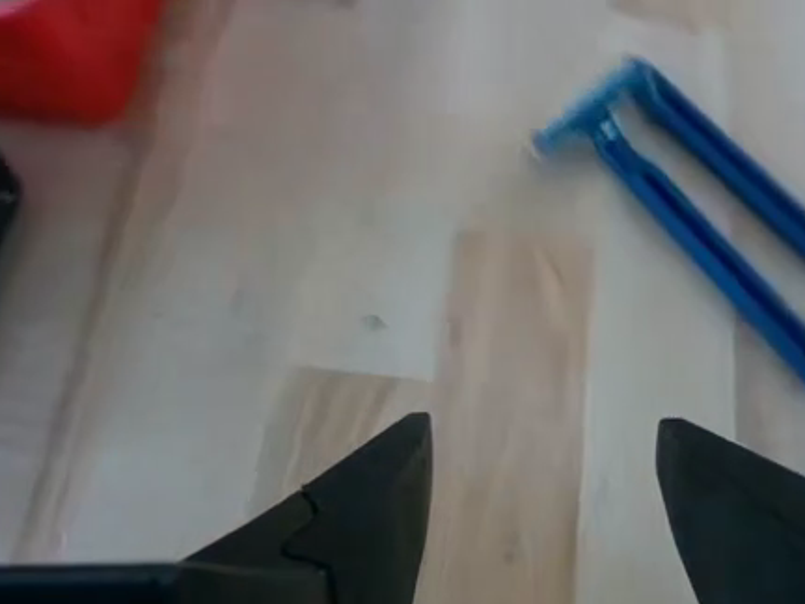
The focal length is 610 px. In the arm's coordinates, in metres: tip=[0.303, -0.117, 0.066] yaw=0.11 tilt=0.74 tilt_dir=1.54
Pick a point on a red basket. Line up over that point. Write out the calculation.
Red basket: pixel (45, 49)
Where the gripper would land: (497, 492)
Error right in the image ≈ -0.130 m
Error up in the image ≈ 0.113 m
Image right, in the arm's axes = (cos(yaw), sin(yaw)) = (cos(0.11), sin(0.11)) = (0.994, 0.110)
Image up, in the arm's axes = (-sin(yaw), cos(yaw)) = (-0.110, 0.994)
Move = error right * image right + error up * image up = -0.130 * (0.994, 0.110) + 0.113 * (-0.110, 0.994) = (-0.142, 0.098) m
Goal = tip + move = (0.303, -0.117) + (-0.142, 0.098) = (0.161, -0.019) m
Distance to move = sqrt((-0.142)^2 + 0.098^2) = 0.173 m
Lined up already (within 0.02 m)? 0.173 >= 0.02, so no
